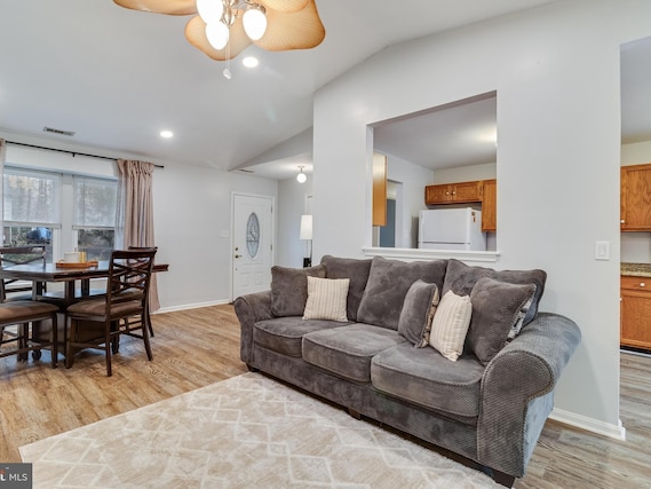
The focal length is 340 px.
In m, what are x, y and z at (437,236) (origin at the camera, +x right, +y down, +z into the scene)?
(1.58, -0.11, 4.83)

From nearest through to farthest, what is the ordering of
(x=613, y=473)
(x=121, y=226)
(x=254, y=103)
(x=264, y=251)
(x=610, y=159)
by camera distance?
(x=613, y=473), (x=610, y=159), (x=254, y=103), (x=121, y=226), (x=264, y=251)

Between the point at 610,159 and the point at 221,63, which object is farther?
the point at 221,63

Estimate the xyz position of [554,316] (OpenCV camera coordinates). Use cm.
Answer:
(143, 45, 215)

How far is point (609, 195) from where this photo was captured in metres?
2.07

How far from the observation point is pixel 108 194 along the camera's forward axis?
4.64m

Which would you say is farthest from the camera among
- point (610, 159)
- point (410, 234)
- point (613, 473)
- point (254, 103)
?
point (410, 234)

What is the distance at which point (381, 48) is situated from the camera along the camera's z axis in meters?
3.17

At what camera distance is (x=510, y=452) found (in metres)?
1.53

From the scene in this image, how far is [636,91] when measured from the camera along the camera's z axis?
8.92ft

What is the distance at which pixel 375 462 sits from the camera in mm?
1737

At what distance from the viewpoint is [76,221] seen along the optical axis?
4.34 m

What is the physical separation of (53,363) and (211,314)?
2196 mm

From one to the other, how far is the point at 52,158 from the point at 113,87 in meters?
1.57

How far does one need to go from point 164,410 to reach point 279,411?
749mm

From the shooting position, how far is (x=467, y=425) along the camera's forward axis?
1.67m

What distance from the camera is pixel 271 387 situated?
2.56 meters

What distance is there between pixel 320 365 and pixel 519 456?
114 centimetres

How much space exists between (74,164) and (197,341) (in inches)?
109

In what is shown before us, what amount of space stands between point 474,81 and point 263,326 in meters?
2.48

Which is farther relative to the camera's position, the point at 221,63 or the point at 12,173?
the point at 12,173

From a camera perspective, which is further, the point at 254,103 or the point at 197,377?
the point at 254,103

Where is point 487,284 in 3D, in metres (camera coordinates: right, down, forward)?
(0.96, 0.24, 2.04)
